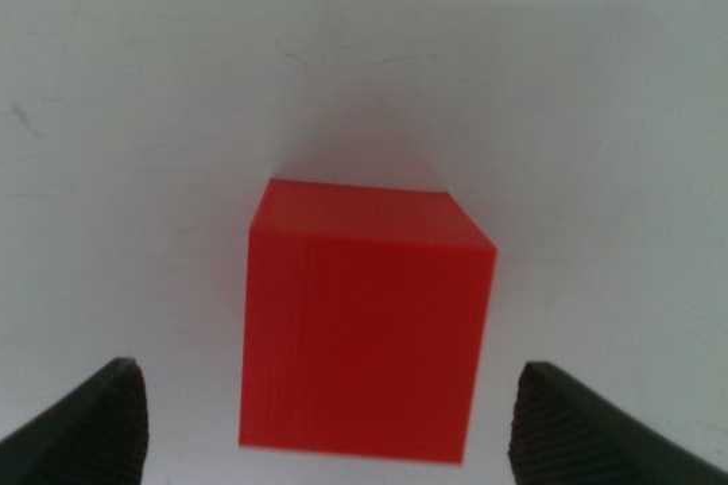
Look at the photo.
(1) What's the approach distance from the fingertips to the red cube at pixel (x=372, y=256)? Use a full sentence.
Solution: The fingertips would come level with the red cube at pixel (x=372, y=256) after a forward move of 0.9 cm.
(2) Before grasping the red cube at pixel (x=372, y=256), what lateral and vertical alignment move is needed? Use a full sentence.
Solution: Before approaching the red cube at pixel (x=372, y=256), the arm must first move 0.9 cm right and 2.9 cm up.
